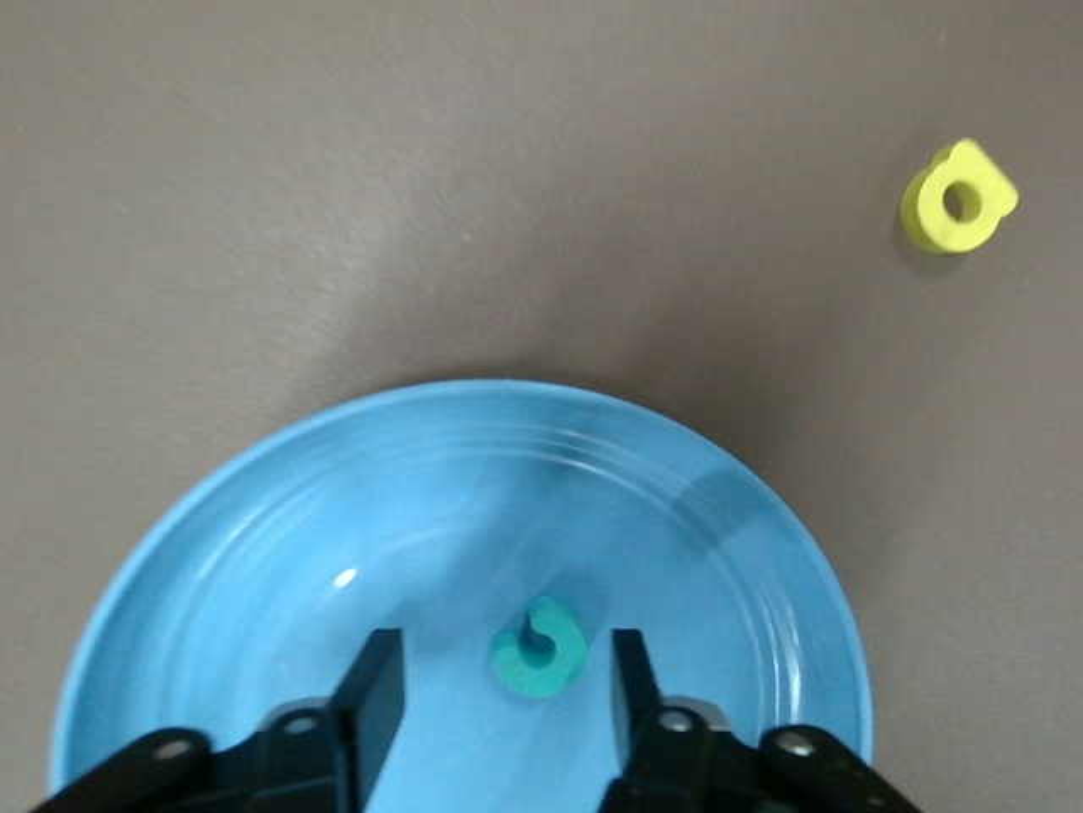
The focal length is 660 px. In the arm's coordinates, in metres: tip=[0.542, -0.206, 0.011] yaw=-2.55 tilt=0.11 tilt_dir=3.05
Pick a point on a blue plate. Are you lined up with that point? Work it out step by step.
Blue plate: pixel (418, 508)
Where the gripper would land: (505, 648)
Offset right in the image ~ -0.021 m
Offset up in the image ~ 0.037 m
Image right, in the arm's axes = (cos(yaw), sin(yaw)) = (cos(-2.55), sin(-2.55)) = (-0.830, -0.558)
Image up, in the arm's axes = (-sin(yaw), cos(yaw)) = (0.558, -0.830)
Move = offset right * image right + offset up * image up = -0.021 * (-0.830, -0.558) + 0.037 * (0.558, -0.830) = (0.038, -0.019) m
Target = tip + move = (0.542, -0.206) + (0.038, -0.019) = (0.580, -0.225) m
Distance to move = sqrt(0.038**2 + (-0.019)**2) = 0.042 m
Lined up (within 0.02 m)? 0.042 >= 0.02, so no
